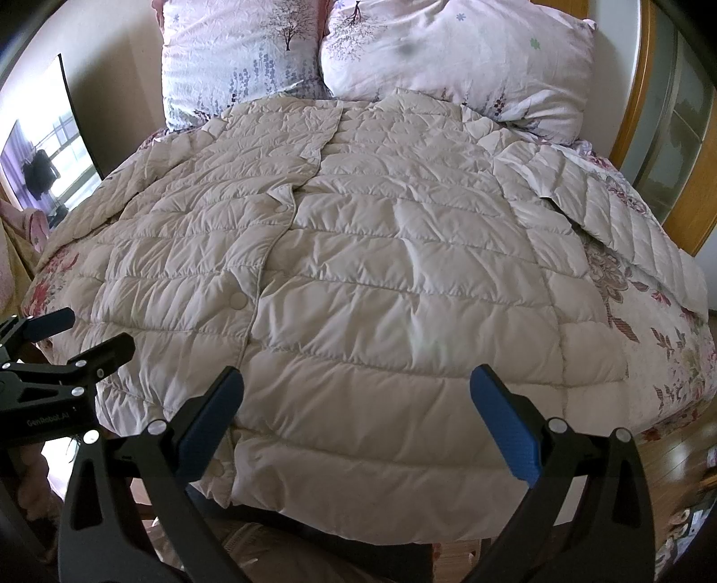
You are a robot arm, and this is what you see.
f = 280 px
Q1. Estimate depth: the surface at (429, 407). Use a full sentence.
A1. The surface at (429, 407) has a depth from the camera of 11.5 centimeters.

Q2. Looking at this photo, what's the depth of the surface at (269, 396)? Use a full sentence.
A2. The surface at (269, 396) is at a depth of 11.9 centimeters.

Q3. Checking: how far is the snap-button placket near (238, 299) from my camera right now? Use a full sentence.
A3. The snap-button placket near (238, 299) sits 14.8 centimeters from the camera.

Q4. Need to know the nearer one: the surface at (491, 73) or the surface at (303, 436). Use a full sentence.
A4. Measured from the camera, the closer of the surface at (491, 73) and the surface at (303, 436) is the surface at (303, 436).

